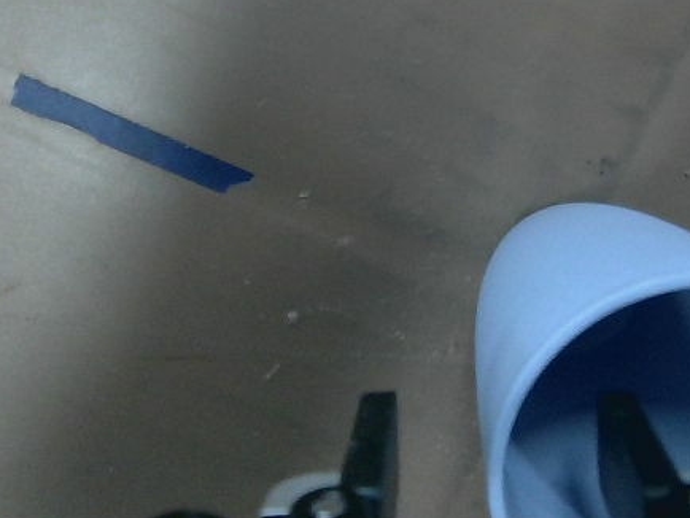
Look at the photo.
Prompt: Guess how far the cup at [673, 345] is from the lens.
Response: 226 millimetres.

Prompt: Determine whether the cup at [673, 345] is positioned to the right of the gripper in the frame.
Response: yes

